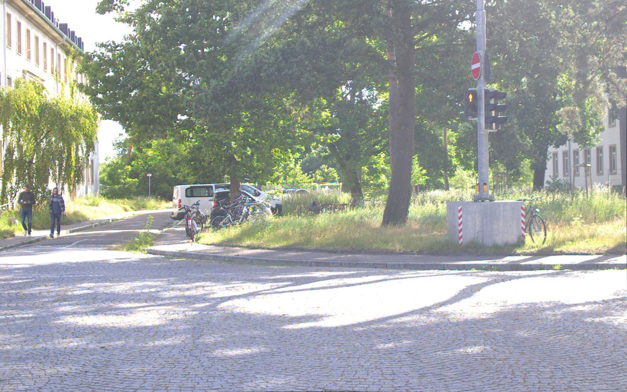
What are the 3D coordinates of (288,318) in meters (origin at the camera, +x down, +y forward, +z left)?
(1.46, 12.95, 0.26)

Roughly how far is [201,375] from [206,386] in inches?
22.2

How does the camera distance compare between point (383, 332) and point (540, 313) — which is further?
point (540, 313)

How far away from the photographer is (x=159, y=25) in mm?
41690

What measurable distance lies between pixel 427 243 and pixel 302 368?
15417 mm

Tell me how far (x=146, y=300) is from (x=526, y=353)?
645 centimetres

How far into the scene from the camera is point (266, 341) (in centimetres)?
1112

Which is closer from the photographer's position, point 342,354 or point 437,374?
point 437,374

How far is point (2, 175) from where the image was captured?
54.9 m

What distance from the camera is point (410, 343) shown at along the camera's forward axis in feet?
35.5

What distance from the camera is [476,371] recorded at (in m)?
9.23

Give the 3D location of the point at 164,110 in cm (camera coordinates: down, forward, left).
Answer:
(-308, 4250, 558)

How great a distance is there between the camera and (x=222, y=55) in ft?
137

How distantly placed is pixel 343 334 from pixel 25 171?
4382 centimetres

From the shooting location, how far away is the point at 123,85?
42.3 metres

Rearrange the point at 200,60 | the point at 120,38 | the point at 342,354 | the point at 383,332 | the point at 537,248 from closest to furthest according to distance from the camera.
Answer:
the point at 342,354
the point at 383,332
the point at 537,248
the point at 200,60
the point at 120,38

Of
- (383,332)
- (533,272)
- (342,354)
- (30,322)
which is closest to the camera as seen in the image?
(342,354)

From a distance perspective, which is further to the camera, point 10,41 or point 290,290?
point 10,41

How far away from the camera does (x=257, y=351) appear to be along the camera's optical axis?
1037 centimetres

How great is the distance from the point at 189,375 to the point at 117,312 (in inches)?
192

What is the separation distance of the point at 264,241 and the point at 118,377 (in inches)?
736

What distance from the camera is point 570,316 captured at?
1282cm

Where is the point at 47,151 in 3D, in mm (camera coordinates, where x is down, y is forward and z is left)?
(-1937, 53178, 12536)
